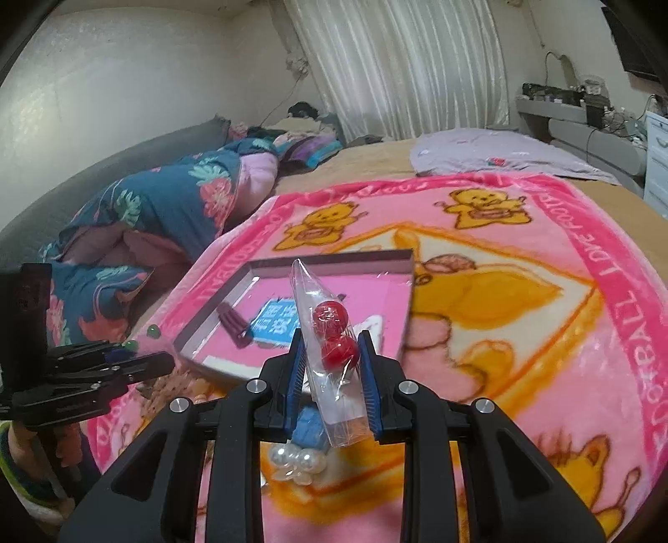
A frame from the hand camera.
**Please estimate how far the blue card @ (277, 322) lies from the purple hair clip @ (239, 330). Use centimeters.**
6 centimeters.

